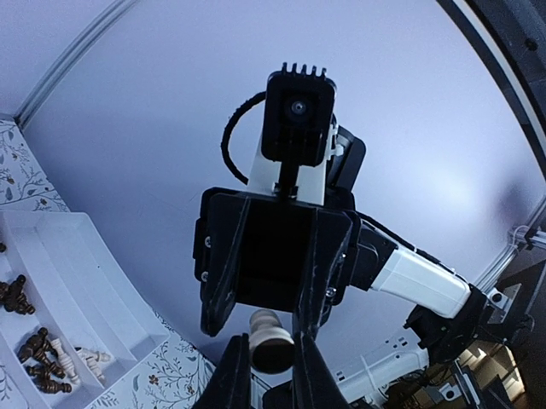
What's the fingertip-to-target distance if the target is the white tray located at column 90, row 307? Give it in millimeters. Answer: 373 millimeters
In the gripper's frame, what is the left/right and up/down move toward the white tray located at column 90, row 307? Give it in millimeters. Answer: left 260 millimeters, then down 199 millimeters
